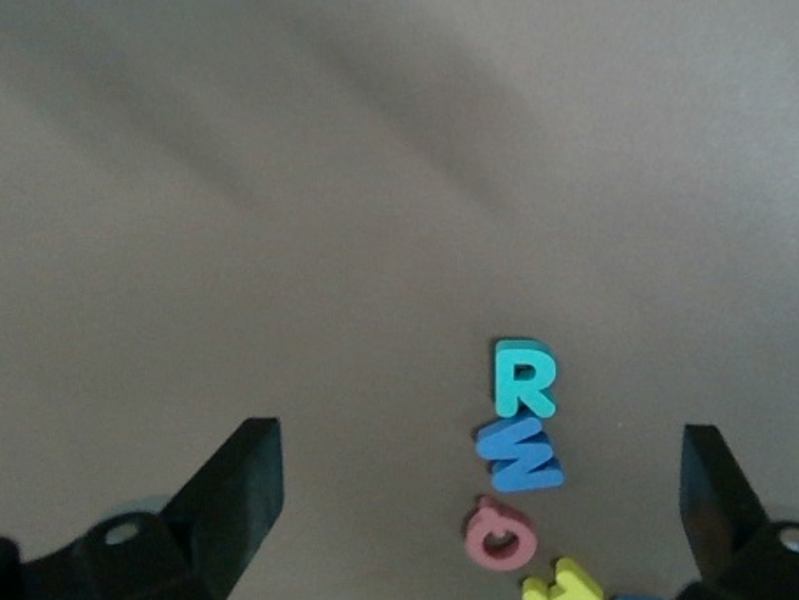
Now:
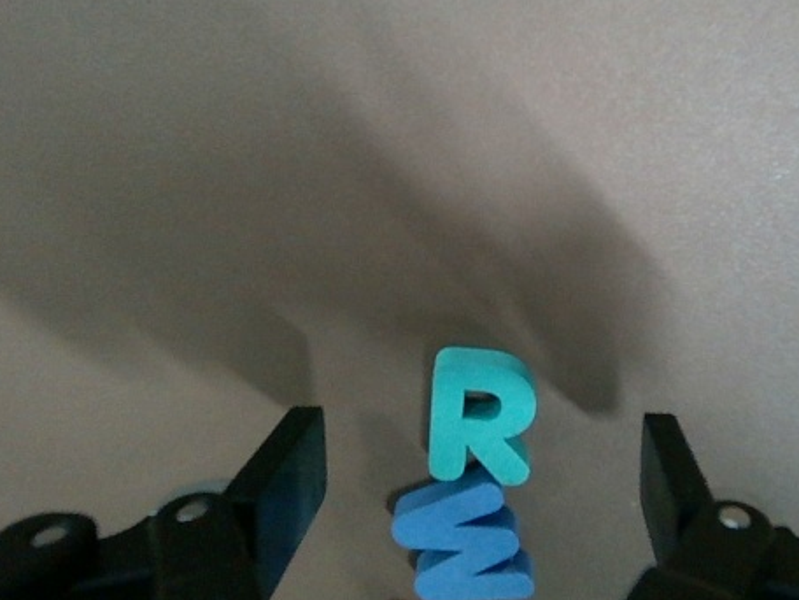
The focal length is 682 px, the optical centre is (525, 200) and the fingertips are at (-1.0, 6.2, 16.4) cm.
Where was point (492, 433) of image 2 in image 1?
[532, 388]
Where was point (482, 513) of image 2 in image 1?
[529, 435]
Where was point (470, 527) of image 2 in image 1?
[522, 444]
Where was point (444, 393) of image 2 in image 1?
[502, 366]
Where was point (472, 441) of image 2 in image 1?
[520, 393]
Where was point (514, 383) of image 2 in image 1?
[542, 358]
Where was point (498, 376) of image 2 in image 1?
[533, 355]
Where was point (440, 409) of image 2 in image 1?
[500, 376]
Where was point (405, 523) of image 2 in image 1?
[484, 445]
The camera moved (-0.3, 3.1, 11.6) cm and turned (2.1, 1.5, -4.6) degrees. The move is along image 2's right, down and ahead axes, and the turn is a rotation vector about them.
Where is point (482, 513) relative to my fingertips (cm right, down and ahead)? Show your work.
Match in image 1: (529, 435)
Lens distortion: small
Corrected for the turn = (529, 435) rotated by (-2.1, -1.5, 4.6) degrees = (491, 462)
Shift in y = 462 - 513 = -51 px
Pixels from centre = 462 - 200 = 262 px
Depth = (focal length * move down - pixels from centre * move ahead) / shift = (682 * 3.1 - 262 * 11.6) / (-51) = (2114.2 - 3039.2) / (-51) = -925 / (-51) = 18.1 cm
Right of the camera = (x - centre x) * depth / focal length = (482 - 525) * 18.1 / 682 = -1.1 cm
Down from the camera = (y - centre y) * depth / focal length = (513 - 200) * 18.1 / 682 = 8.3 cm
From the fingertips = (right, down, depth) - fingertips = (-1.1, 8.3, 18.1) - (-1.0, 6.2, 16.4) = (-0.1, 2.1, 1.7) cm
Would the fingertips close on that exact spot? no
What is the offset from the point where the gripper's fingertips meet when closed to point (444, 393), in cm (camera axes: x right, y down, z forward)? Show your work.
Match in image 1: (502, 366)
Lens distortion: small, but the point shifts too little to triangulate reliably
Depth ~ 15.9 cm
Right of the camera = (x - centre x) * depth / focal length = (444 - 525) * 15.9 / 682 = -1.9 cm
Down from the camera = (y - centre y) * depth / focal length = (393 - 200) * 15.9 / 682 = 4.5 cm
From the fingertips = (right, down, depth) - fingertips = (-1.9, 4.5, 15.9) - (-1.0, 6.2, 16.4) = (-0.9, -1.7, -0.5) cm
Would the fingertips close on that exact spot? maybe
